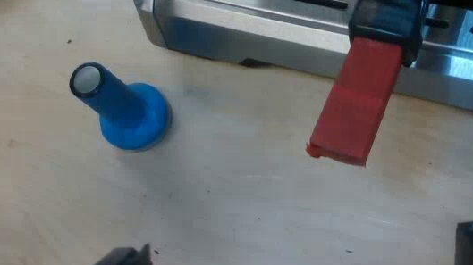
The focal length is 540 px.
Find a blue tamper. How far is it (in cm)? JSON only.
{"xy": [134, 112], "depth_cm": 37.4}
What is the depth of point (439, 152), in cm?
35.0
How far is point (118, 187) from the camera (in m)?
0.39
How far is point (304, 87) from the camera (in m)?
0.38
